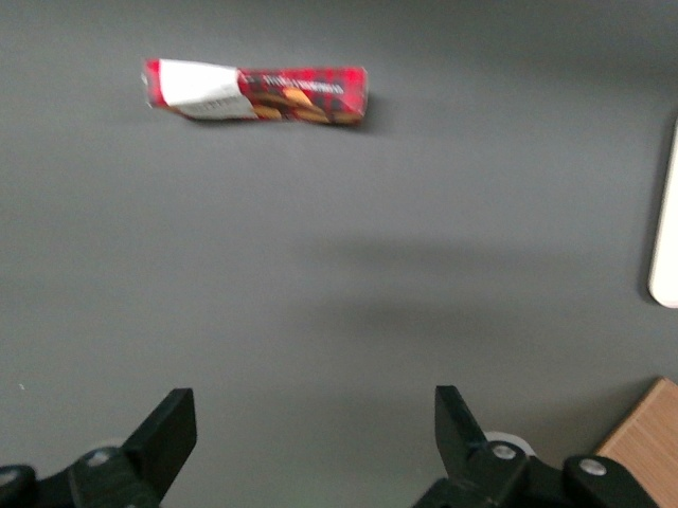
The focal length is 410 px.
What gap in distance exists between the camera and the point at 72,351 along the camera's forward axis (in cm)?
57.1

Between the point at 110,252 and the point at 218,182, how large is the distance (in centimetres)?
17.4

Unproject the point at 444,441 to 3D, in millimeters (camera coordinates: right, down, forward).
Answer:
(33, 59, 132)

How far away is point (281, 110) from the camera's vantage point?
456mm

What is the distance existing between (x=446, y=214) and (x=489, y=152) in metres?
0.091

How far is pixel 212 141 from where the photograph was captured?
0.502 meters

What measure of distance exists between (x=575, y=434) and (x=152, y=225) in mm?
670

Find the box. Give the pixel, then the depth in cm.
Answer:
[257, 91], 39.4 cm

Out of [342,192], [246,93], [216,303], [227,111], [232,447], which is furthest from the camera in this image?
[232,447]

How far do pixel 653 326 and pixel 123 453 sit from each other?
2.197 ft

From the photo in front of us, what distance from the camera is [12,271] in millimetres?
542

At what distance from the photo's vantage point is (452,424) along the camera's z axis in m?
0.121

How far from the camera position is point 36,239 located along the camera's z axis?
0.531 m

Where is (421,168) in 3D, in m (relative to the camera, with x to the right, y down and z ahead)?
(0.098, -0.113, 0.511)

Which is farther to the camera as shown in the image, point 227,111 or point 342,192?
point 342,192

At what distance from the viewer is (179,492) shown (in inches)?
24.85

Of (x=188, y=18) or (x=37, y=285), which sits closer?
(x=188, y=18)

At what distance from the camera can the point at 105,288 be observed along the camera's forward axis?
0.548 m
